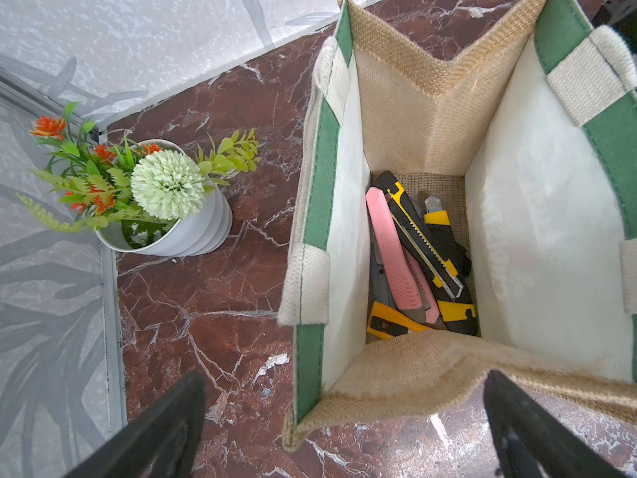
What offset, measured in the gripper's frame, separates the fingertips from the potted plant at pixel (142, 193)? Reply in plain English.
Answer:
To touch the potted plant at pixel (142, 193), the robot must shift its gripper 7.5 in left, 0.0 in up and 7.1 in forward.
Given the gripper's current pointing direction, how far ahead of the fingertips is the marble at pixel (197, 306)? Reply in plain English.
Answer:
The approach-axis offset between the TCP and the marble at pixel (197, 306) is 9.6 in.
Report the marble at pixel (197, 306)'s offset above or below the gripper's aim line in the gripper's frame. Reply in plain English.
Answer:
The TCP, moving up or down in the gripper's frame to center on the marble at pixel (197, 306), needs to go 7.1 in down.
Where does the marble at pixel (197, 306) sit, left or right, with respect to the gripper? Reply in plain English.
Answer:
To bring the tool in line with the marble at pixel (197, 306), nudge it left.
